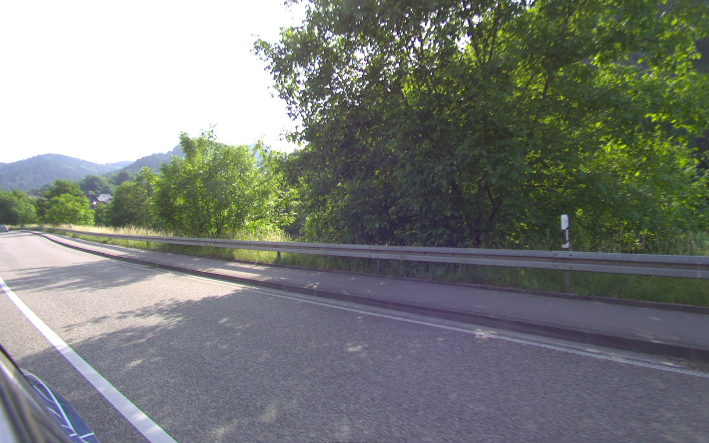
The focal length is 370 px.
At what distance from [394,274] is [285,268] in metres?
3.84

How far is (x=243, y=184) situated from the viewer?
17.8 metres

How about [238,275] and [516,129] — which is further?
[238,275]

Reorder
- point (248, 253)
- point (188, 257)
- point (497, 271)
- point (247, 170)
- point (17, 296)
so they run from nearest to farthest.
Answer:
point (497, 271)
point (17, 296)
point (248, 253)
point (188, 257)
point (247, 170)

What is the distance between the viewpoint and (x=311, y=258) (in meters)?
10.5

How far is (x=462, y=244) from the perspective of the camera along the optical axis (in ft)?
27.9

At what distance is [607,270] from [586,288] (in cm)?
48

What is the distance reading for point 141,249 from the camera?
19.8 metres

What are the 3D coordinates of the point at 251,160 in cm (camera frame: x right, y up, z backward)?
(-464, 275, -1755)

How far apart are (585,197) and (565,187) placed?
92 cm

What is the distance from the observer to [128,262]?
15.9 m

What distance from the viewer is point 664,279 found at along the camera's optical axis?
5.74 meters

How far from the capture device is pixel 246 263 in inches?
484

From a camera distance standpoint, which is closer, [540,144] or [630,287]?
[630,287]

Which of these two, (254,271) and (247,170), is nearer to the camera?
(254,271)

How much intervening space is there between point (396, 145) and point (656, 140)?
18.3ft

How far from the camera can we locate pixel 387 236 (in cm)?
1193

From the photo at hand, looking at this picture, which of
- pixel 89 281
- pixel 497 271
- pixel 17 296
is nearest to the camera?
pixel 497 271

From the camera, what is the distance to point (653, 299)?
17.8 ft

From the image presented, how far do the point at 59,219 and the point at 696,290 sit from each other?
219 ft

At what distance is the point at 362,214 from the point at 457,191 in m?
2.74

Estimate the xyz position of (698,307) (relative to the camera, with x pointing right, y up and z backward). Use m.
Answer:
(4.71, -1.14, -4.96)

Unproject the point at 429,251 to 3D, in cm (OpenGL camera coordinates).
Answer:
(169, -64, -775)
